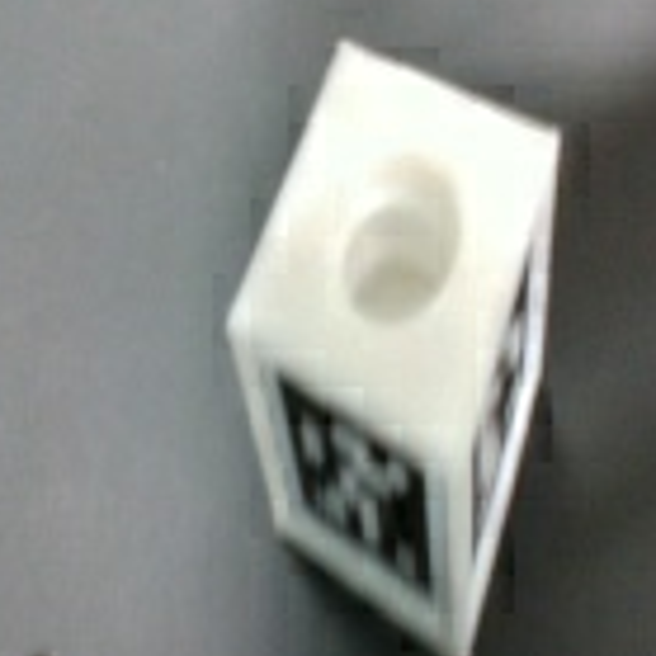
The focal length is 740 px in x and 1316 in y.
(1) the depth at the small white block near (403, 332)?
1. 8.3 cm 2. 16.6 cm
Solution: 1
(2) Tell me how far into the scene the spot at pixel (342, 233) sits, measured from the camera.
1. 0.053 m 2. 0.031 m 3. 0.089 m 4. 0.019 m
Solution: 3
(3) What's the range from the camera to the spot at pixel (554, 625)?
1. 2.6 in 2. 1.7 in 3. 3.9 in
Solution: 3
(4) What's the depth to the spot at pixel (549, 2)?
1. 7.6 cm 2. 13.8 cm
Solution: 2
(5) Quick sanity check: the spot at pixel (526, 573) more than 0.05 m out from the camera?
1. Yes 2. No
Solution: 1
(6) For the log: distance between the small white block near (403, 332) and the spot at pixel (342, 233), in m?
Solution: 0.011 m.
